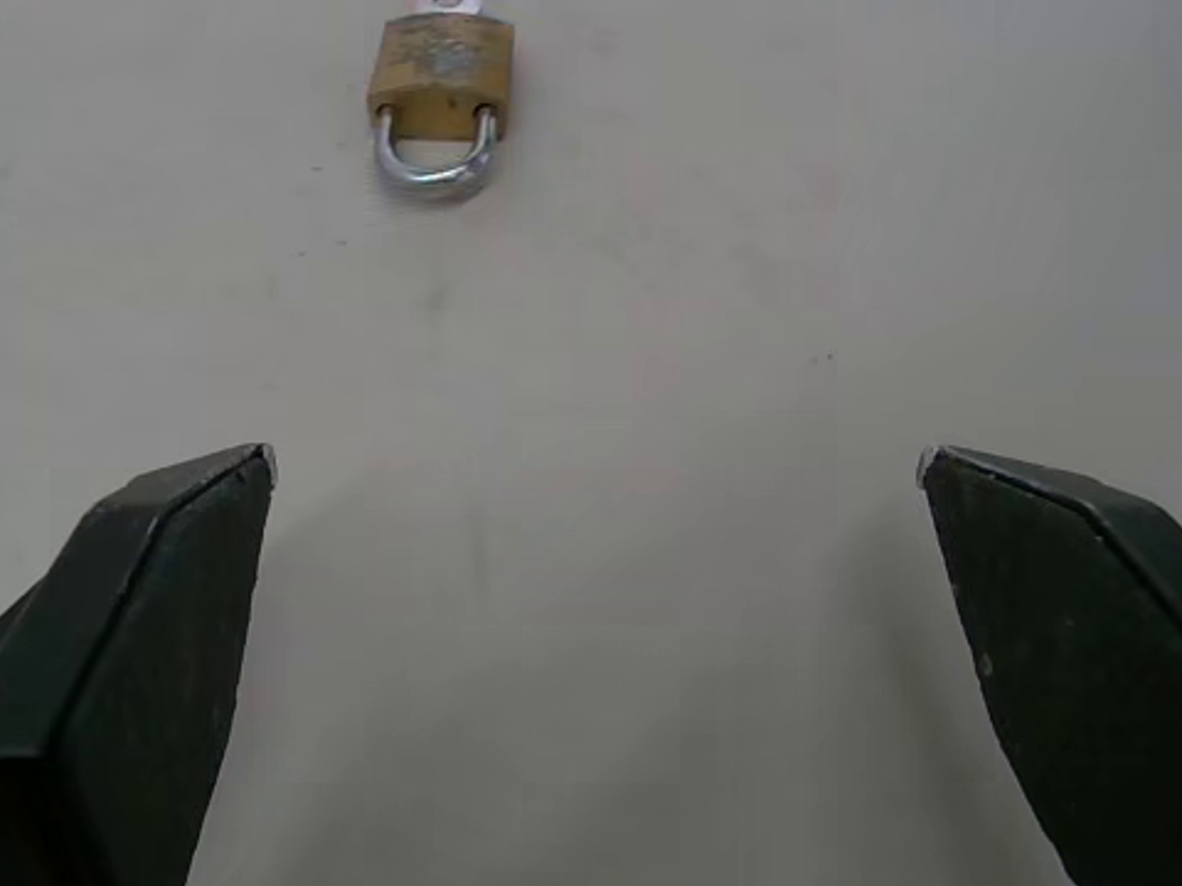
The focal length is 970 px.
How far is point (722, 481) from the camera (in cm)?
11.3
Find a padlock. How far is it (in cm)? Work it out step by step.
Position in the image: (442, 70)
Edge pixels: (374, 77), (509, 104)
Apparent size = sqrt((509 - 374)^2 + (104 - 77)^2) = 138 px
Real size: about 2.1 cm
Depth = focal length * real size / apparent size = 970 * 2.1 / 138 = 14.8 cm
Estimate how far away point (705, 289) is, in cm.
12.9
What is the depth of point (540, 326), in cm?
12.6
